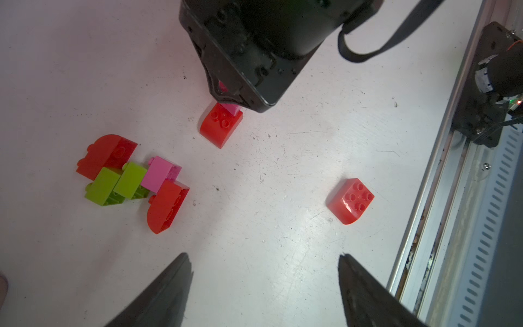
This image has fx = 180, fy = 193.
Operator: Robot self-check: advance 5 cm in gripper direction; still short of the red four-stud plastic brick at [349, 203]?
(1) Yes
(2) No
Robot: (1)
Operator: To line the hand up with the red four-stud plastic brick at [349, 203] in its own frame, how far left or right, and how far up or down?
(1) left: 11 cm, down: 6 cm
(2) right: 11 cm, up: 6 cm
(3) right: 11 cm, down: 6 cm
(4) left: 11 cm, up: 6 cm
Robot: (3)
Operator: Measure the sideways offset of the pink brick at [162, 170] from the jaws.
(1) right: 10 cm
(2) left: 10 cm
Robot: (2)
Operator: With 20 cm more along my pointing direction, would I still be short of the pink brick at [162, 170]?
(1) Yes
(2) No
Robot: (2)
